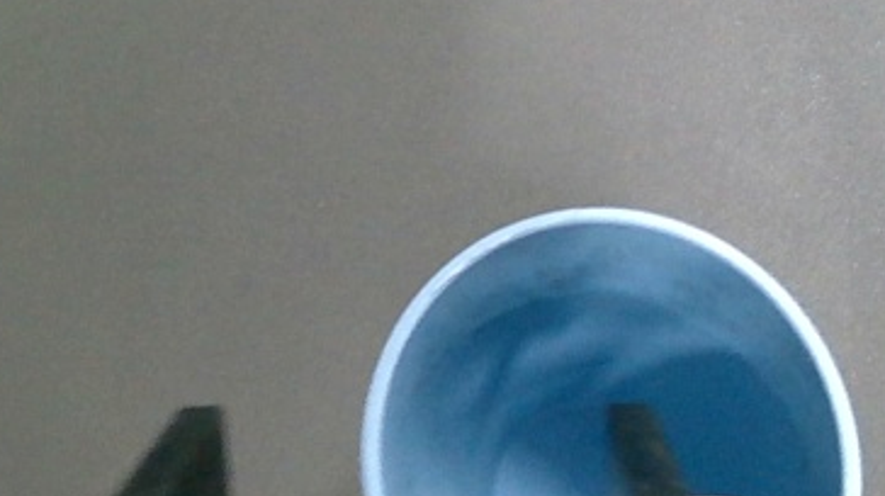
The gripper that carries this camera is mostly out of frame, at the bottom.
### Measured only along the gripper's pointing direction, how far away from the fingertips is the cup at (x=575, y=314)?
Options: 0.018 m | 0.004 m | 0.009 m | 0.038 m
0.038 m

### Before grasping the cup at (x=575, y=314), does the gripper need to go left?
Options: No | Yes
No

